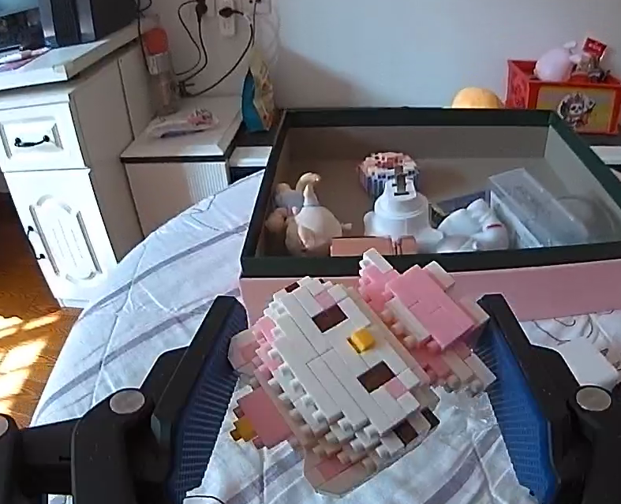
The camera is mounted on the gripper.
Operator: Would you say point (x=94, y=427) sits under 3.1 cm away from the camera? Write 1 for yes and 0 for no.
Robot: 0
